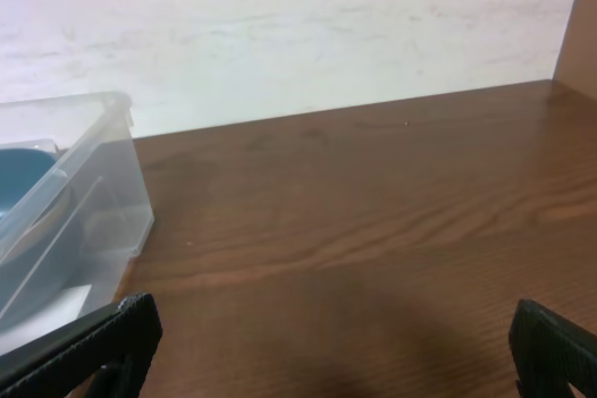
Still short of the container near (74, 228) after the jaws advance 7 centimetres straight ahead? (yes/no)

Yes.

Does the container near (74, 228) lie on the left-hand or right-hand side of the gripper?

left

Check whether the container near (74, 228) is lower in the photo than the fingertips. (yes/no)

No.

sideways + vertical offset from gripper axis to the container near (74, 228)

Left by 18.2 centimetres and down by 6.0 centimetres.

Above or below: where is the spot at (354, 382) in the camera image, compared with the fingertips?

Below.

